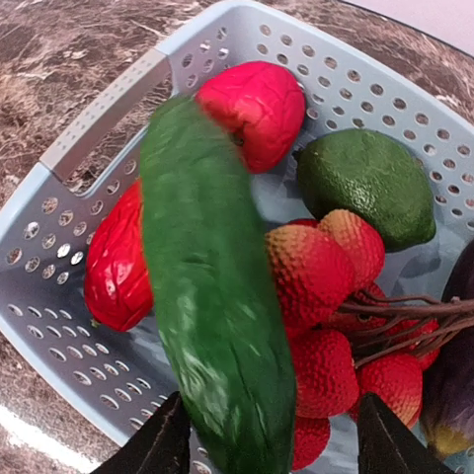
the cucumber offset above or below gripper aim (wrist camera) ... 42 millimeters up.
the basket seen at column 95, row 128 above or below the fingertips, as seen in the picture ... Above.
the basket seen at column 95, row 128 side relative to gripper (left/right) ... Left.
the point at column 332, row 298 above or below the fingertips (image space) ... Above.
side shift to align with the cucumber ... 14 millimeters to the left.
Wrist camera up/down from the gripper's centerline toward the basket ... Up.
